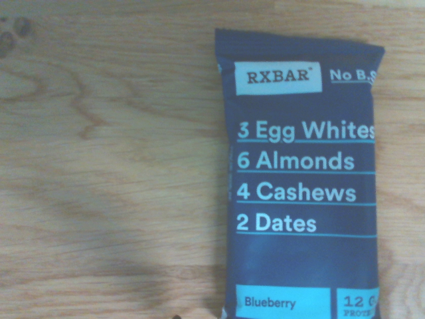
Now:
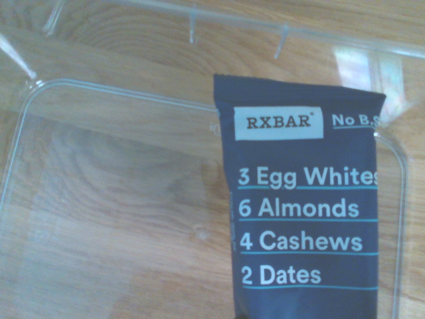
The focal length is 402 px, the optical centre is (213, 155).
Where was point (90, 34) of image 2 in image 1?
out of view
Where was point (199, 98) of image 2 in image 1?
out of view
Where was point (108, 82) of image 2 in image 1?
out of view
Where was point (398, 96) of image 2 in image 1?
out of view
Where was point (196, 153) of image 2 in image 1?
out of view
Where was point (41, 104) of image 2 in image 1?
out of view
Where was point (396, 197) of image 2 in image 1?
out of view
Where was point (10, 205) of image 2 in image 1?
out of view
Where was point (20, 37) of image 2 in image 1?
out of view
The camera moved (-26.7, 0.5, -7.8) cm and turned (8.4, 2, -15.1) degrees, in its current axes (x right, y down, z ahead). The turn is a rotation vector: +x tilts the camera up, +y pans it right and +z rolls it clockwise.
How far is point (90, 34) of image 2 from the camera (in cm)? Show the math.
In image 1: out of view, so can't triangulate
Depth by eye ≈ 25.8 cm
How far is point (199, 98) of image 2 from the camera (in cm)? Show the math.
In image 1: out of view, so can't triangulate
Depth by eye ≈ 25.5 cm
